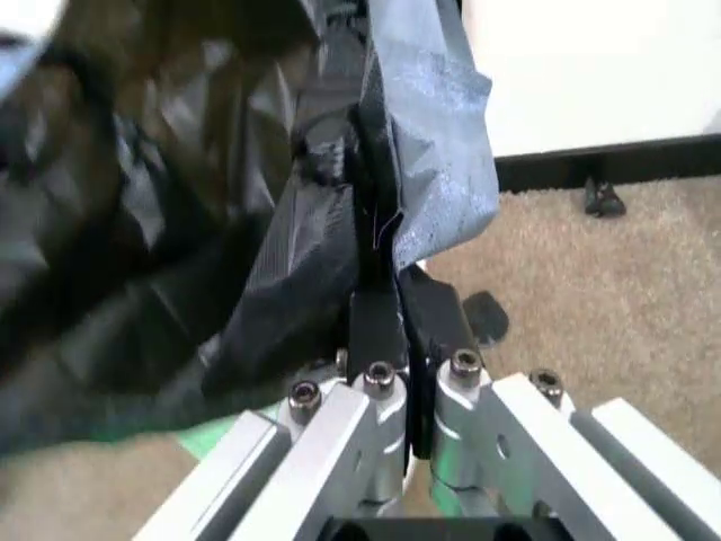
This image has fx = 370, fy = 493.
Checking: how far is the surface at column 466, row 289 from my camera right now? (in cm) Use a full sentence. Relative to the camera, the surface at column 466, row 289 sits at a depth of 50.7 centimeters.
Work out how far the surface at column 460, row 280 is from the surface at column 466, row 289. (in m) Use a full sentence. Measured point to point, the surface at column 460, row 280 and the surface at column 466, row 289 are 0.015 meters apart.
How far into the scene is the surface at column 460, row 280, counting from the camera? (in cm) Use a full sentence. The estimated depth of the surface at column 460, row 280 from the camera is 51.6 centimeters.
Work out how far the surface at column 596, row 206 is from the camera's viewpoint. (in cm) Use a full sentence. The camera sees the surface at column 596, row 206 at a depth of 53.3 centimeters.
